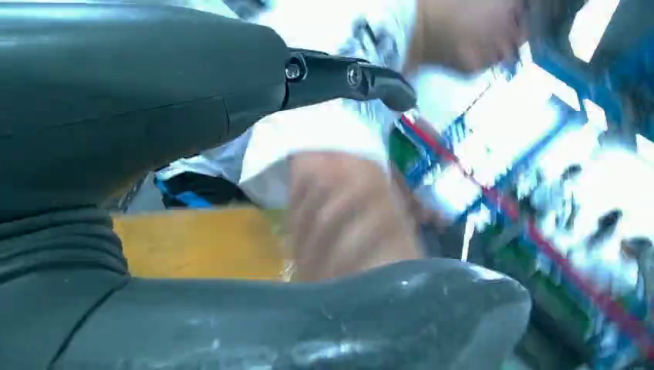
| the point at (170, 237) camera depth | 32.0 centimetres |
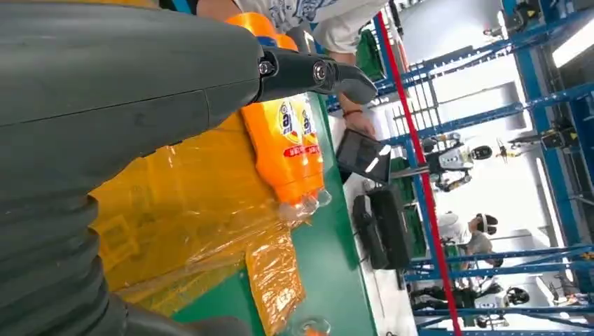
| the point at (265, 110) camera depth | 38.4 centimetres |
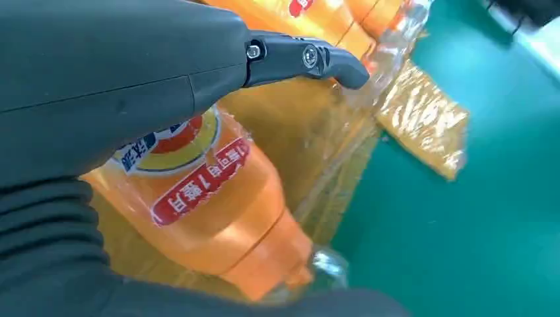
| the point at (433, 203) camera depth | 24.3 centimetres |
